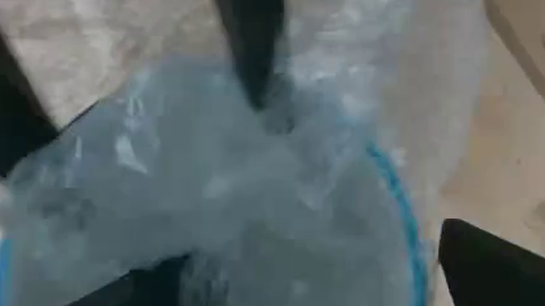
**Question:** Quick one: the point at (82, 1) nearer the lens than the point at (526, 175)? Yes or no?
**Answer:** no

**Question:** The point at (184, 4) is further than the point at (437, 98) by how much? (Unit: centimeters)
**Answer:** 3.5 cm

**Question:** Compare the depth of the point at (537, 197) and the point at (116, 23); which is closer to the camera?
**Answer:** the point at (537, 197)

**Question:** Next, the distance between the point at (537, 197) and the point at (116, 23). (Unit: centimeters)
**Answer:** 20.5 cm

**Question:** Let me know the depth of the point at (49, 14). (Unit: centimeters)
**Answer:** 20.9 cm

